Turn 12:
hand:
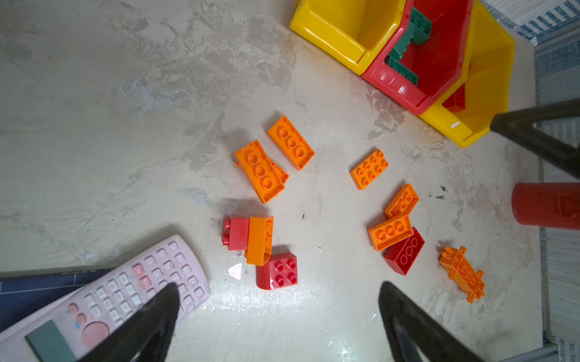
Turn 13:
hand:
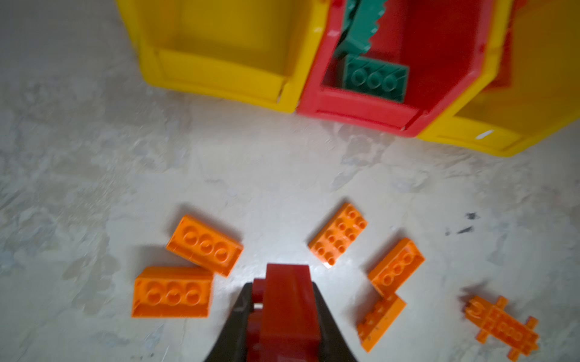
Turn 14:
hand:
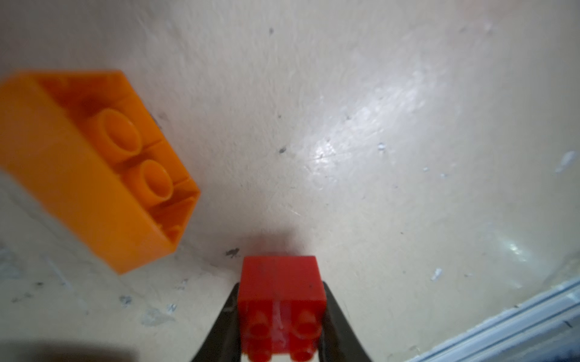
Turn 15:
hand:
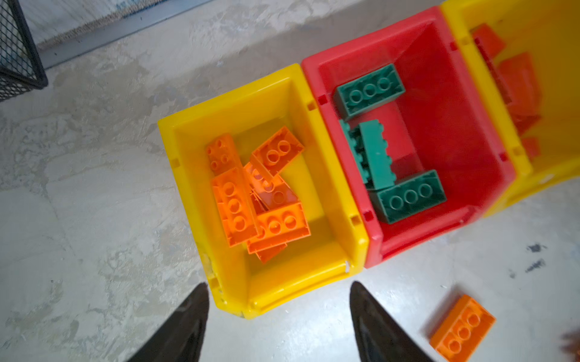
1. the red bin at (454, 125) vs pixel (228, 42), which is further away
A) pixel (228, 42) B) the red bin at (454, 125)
A)
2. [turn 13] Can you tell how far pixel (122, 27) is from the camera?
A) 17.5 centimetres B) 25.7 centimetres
A)
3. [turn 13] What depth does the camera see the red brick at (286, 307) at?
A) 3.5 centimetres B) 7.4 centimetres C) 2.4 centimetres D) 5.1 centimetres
B)
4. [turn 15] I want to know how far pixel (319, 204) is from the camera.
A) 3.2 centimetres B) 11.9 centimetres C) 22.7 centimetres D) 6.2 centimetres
C)
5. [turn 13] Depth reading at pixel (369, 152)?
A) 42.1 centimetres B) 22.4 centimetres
B)
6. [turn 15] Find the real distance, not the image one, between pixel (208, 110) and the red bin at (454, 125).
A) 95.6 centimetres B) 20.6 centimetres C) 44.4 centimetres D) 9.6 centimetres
B)
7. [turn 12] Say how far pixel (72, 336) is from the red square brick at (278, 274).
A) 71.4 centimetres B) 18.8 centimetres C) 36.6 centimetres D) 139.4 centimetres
B)
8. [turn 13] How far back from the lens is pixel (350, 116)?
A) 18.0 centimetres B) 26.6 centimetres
A)
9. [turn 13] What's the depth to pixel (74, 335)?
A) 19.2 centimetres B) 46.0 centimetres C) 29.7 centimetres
A)
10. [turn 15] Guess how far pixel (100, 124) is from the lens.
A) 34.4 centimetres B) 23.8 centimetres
B)
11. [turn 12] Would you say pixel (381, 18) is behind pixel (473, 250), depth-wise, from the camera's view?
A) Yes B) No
B)
